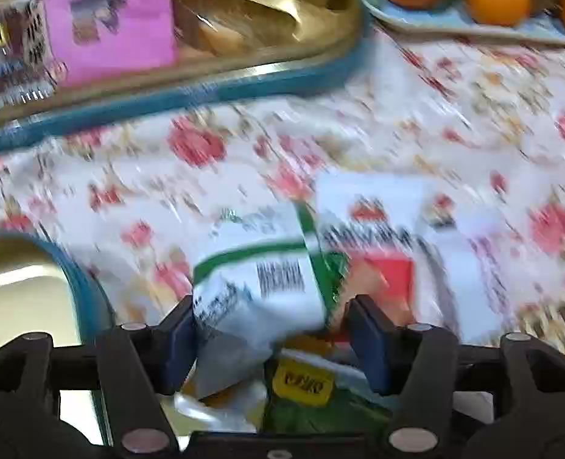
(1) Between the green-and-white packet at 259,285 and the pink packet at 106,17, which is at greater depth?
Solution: the pink packet
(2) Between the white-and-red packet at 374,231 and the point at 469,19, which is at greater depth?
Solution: the point at 469,19
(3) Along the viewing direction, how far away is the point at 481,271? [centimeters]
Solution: 16.9 centimeters
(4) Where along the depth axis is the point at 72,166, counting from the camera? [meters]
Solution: 0.205 meters
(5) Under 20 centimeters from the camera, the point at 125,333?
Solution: yes
